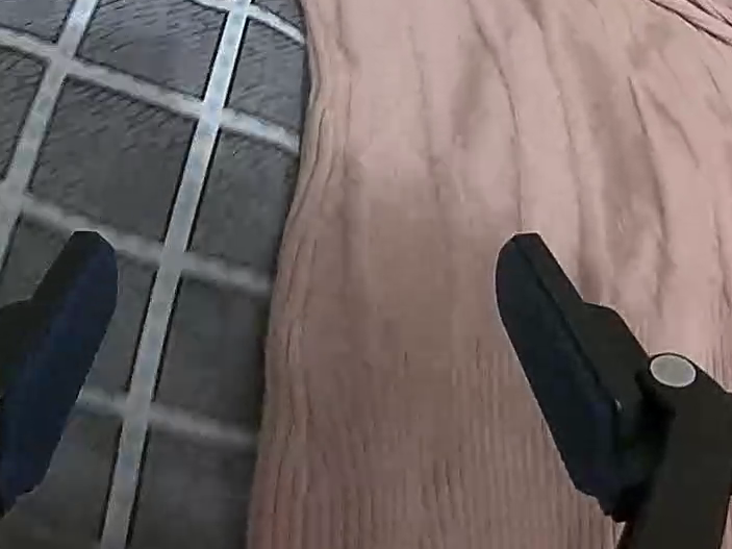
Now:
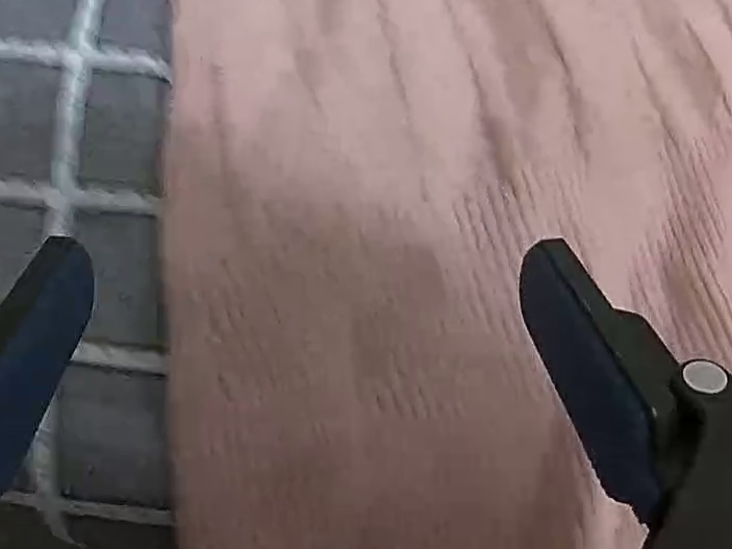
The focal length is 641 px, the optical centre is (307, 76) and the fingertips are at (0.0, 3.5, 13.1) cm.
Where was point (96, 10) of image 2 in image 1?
[229, 61]
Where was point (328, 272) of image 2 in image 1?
[420, 384]
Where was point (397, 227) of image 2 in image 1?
[488, 351]
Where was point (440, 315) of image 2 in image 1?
[506, 440]
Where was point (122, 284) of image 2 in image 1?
[221, 359]
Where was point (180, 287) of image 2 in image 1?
[283, 375]
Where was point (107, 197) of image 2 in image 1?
[222, 272]
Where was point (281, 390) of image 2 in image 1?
[355, 484]
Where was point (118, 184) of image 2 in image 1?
[235, 262]
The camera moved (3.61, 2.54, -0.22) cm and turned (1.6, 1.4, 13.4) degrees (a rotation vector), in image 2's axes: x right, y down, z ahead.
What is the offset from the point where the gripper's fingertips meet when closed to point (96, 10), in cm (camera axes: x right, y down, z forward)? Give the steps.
Same point in image 1: (229, 61)
Lens distortion: too large to triangulate
Depth by eye: about 18.2 cm
Right of the camera: about -6.3 cm
Down from the camera: about -1.9 cm
Offset = (right, down, depth) - fingertips = (-6.3, -1.9, 18.2) - (0.0, 3.5, 13.1) = (-6.3, -5.4, 5.1) cm
Would the fingertips close on that exact spot? no
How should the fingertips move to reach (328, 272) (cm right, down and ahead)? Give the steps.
Same point in image 1: (420, 384)
Lens distortion: too large to triangulate
Depth by eye: about 14.1 cm
Right of the camera = (x - centre x) * depth / focal length = (328 - 307) * 14.1 / 641 = 0.5 cm
Down from the camera = (y - centre y) * depth / focal length = (272 - 76) * 14.1 / 641 = 4.3 cm
Offset = (right, down, depth) - fingertips = (0.5, 4.3, 14.1) - (0.0, 3.5, 13.1) = (0.5, 0.8, 1.0) cm
Would the fingertips close on that exact spot? maybe
